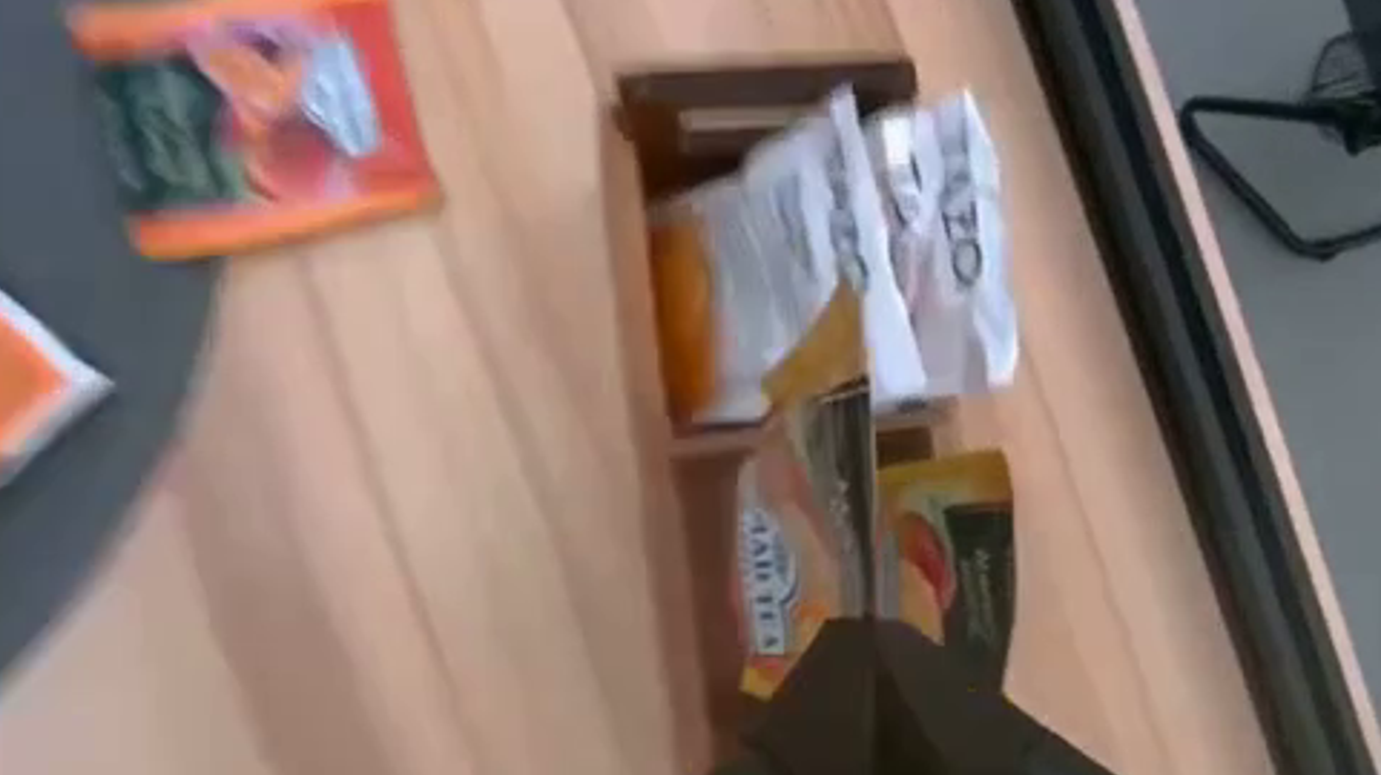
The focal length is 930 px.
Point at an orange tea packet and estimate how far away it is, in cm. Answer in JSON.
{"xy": [251, 81], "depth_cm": 24.4}
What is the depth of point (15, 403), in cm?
23.1
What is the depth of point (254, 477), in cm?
24.6
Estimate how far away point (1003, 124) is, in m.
0.287
